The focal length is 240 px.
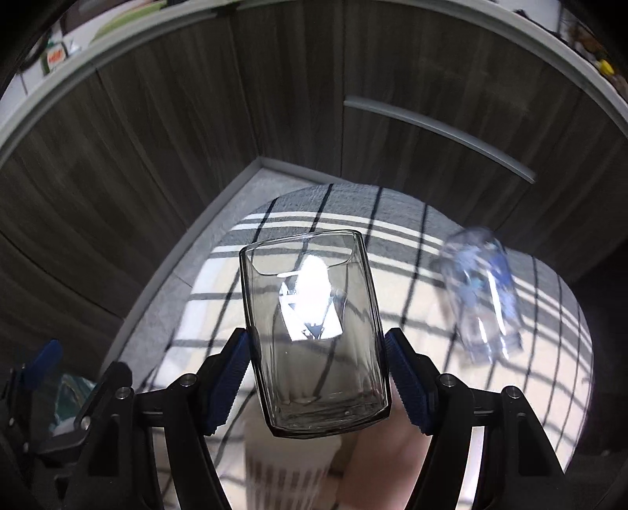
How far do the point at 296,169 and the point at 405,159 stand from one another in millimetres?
453

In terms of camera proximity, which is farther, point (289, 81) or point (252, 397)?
point (289, 81)

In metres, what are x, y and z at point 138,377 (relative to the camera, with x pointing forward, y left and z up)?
(0.615, 0.628, -0.379)

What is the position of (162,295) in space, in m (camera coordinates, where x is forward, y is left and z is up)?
(0.760, 0.573, -0.096)

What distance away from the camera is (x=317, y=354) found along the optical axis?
0.108 metres

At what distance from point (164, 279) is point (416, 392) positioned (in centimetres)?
90.8

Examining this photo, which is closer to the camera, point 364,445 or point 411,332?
point 364,445

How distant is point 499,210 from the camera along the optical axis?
57.7 centimetres

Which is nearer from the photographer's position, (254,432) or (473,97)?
(254,432)

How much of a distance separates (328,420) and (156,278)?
84.7 centimetres

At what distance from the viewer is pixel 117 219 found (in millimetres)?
480

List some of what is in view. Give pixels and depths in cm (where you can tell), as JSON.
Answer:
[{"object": "clear drinking glass", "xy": [314, 334]}, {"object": "checked cloth", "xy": [550, 373]}, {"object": "blue label", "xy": [501, 269], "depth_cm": 16.5}]

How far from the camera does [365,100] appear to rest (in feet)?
1.763

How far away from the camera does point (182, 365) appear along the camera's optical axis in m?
0.202

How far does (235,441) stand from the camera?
0.544 feet

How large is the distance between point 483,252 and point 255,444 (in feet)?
0.752

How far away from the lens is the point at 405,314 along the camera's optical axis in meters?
0.224

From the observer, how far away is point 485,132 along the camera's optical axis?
1.400 ft
